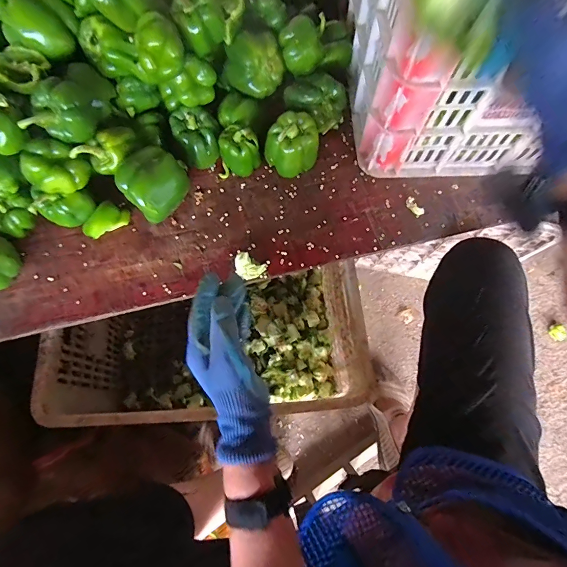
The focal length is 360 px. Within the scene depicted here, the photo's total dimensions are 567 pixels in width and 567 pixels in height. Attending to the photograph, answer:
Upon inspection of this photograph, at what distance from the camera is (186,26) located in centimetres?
46.9

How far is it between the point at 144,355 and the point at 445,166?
73.4 cm

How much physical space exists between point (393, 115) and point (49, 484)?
0.723 metres

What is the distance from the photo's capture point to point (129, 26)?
1.509 ft

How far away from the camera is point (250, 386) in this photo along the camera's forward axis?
334 millimetres

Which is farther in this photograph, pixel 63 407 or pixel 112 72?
pixel 63 407

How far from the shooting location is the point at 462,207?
1.867 ft

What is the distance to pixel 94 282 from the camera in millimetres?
529

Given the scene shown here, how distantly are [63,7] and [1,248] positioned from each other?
1.083 ft

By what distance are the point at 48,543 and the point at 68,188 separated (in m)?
0.422

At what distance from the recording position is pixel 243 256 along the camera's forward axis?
1.711ft

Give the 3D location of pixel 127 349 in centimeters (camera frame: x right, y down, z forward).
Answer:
(-34.6, 14.7, 79.3)

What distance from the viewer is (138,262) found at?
0.537 metres

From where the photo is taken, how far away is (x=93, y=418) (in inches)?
21.05

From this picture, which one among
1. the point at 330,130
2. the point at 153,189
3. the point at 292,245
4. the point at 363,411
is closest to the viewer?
the point at 153,189

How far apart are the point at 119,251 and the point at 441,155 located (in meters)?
0.511

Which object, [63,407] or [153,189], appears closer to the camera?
[153,189]

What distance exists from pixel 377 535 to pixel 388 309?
578mm

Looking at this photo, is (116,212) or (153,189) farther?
(116,212)

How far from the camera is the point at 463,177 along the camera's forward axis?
1.920ft

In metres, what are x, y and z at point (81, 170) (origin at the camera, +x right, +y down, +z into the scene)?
(-0.278, -0.155, 0.490)

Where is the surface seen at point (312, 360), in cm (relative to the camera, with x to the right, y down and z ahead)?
(6.5, 16.8, 78.4)

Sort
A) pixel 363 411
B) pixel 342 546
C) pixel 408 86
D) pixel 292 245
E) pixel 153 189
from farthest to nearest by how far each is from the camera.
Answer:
pixel 363 411 → pixel 292 245 → pixel 153 189 → pixel 408 86 → pixel 342 546
